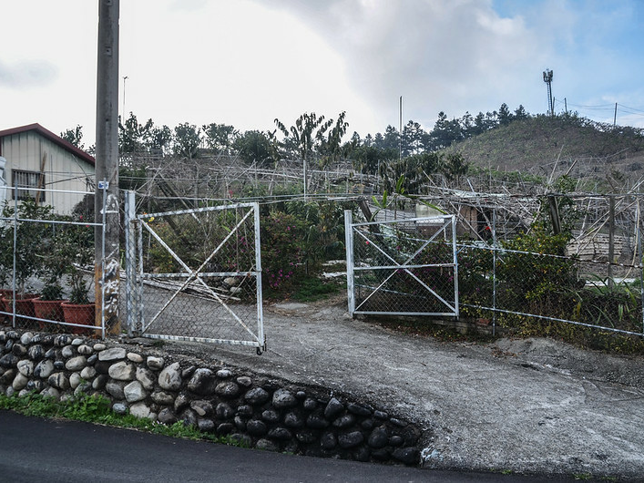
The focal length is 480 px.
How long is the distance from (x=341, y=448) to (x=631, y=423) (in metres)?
2.79

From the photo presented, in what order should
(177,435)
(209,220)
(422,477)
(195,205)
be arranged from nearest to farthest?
(422,477), (177,435), (209,220), (195,205)

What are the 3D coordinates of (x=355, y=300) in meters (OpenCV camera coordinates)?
(0.62, 1.07, 8.85)

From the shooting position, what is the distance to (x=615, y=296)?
685 centimetres

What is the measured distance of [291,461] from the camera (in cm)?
418

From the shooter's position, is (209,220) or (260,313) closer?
(260,313)

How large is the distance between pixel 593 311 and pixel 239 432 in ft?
17.0

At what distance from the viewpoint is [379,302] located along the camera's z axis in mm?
8622

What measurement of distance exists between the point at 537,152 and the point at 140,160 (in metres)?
31.8

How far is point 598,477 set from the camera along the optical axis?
374cm

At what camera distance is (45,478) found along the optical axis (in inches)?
152

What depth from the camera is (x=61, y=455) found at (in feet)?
14.0

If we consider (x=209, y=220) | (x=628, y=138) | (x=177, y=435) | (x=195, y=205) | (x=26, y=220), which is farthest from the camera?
(x=628, y=138)

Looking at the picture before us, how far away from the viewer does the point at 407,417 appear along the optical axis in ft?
14.8

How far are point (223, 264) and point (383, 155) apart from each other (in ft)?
75.6

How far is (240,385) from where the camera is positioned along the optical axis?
4875mm

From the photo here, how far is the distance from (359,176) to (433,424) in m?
14.6

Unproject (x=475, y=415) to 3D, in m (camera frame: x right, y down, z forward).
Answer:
(1.48, 1.67, 4.66)

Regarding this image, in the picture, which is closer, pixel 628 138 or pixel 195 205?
pixel 195 205

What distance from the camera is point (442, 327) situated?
25.5 feet

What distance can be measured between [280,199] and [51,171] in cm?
804

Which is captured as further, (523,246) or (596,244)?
(596,244)

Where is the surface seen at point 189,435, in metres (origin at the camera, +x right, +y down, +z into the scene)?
(-1.28, 1.87, 4.67)
